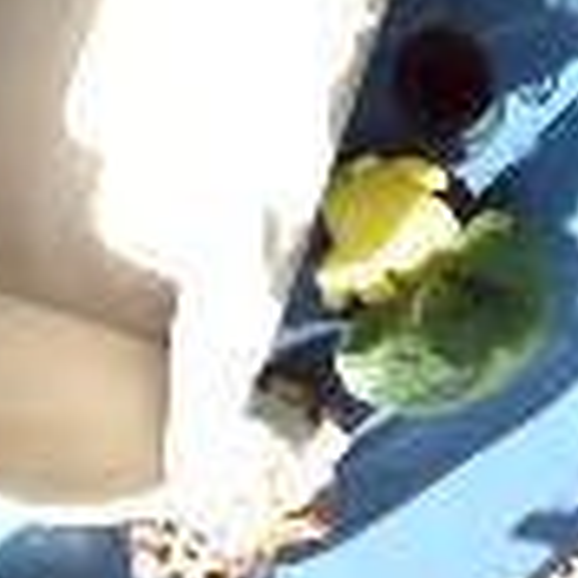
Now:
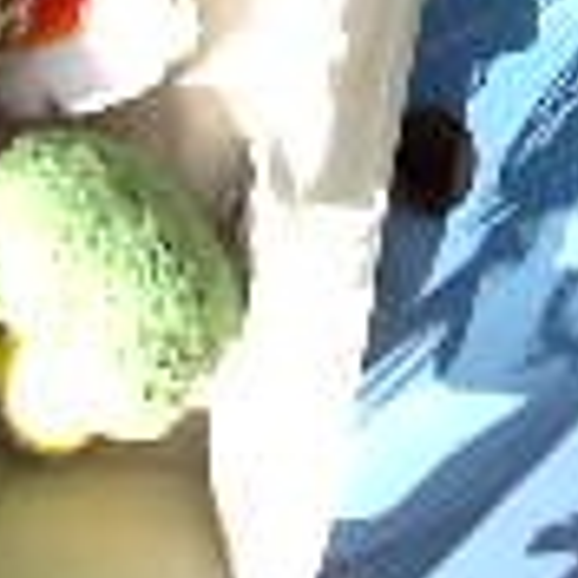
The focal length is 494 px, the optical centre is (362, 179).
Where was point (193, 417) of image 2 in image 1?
[163, 286]
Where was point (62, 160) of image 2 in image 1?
moved
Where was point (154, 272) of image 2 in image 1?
moved
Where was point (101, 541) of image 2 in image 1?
[46, 376]
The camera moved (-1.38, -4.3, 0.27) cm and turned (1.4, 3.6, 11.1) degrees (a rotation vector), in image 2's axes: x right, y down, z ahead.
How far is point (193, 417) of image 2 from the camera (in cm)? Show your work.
Match in image 1: (163, 286)
Lens distortion: too large to triangulate
Depth by eye: about 25.2 cm
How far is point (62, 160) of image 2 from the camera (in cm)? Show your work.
Match in image 1: it moved, so can't triangulate
Depth by eye: about 16.3 cm
